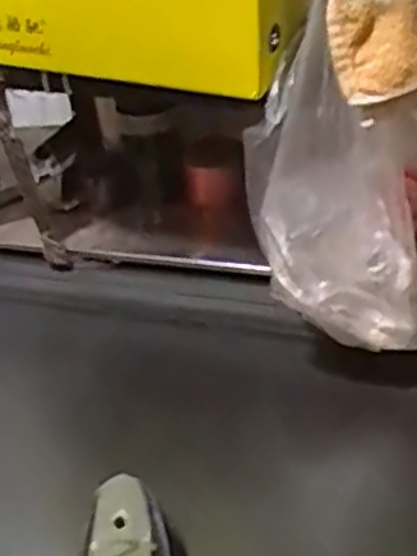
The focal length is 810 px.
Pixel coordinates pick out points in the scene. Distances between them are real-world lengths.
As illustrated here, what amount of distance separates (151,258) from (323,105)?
0.339m

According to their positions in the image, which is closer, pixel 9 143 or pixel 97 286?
pixel 9 143

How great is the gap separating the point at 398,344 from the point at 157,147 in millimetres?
469

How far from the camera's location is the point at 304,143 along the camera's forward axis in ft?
2.511

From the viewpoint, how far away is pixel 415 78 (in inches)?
25.23

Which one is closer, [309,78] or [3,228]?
[309,78]

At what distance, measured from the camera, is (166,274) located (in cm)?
100.0

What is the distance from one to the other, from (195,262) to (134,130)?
0.230 meters

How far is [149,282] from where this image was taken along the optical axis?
1007 mm

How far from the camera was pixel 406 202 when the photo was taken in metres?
0.772

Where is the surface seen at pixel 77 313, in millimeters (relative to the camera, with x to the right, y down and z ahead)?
(-173, 46, 1059)

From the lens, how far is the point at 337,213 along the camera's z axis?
762 mm

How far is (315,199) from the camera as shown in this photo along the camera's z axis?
77.6 cm

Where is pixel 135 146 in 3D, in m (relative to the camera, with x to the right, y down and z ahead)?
(-0.099, -0.180, 1.099)

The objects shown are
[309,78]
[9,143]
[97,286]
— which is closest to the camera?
[309,78]

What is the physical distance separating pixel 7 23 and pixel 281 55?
0.312 m

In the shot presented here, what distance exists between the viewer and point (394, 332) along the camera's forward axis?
0.777m

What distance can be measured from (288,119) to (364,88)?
0.122m

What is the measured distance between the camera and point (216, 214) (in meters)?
1.149

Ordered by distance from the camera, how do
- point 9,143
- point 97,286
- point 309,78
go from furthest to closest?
point 97,286 > point 9,143 > point 309,78

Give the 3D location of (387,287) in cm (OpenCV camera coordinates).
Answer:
(16.4, 0.8, 76.6)

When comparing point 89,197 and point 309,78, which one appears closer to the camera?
point 309,78

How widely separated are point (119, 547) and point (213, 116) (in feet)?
2.236
